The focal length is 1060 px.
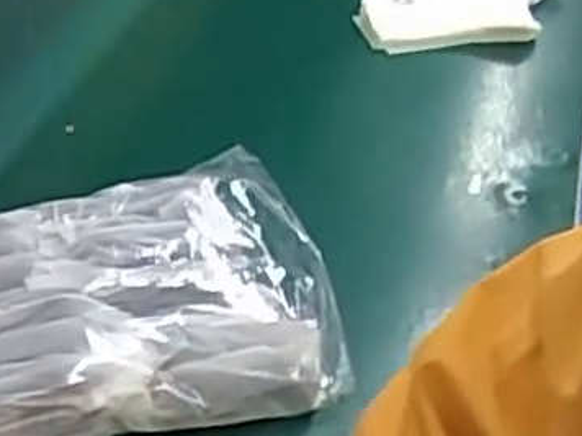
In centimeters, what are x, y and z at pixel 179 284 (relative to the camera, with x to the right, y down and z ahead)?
(-7.5, 4.4, 70.5)

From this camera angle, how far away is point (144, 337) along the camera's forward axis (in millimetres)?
660

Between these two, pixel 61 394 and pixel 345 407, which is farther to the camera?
pixel 345 407

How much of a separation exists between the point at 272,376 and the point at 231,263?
0.286ft

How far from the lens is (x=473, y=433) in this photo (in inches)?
15.20

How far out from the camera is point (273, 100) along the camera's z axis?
4.067 ft

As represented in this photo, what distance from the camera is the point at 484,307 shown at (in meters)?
0.413

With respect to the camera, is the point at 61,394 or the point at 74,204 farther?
the point at 74,204

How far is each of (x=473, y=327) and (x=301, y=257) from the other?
32.6cm

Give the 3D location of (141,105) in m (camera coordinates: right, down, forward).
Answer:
(-0.160, -0.120, 1.120)

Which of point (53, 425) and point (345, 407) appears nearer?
point (53, 425)

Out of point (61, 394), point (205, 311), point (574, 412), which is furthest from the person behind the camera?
point (205, 311)

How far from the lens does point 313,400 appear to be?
700 mm

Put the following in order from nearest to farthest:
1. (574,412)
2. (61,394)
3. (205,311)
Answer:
(574,412) < (61,394) < (205,311)

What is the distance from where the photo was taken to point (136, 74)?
1.096m

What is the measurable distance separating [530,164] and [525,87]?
0.742 ft

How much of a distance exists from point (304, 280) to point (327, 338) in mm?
44

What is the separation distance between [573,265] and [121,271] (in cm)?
39.3

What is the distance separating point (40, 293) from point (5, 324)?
3.0 cm

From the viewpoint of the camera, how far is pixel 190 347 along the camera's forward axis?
0.667 m

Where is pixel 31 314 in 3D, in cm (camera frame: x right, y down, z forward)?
(-16.0, 5.9, 65.0)

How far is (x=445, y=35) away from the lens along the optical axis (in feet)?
3.654

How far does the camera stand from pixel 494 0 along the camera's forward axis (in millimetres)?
1156
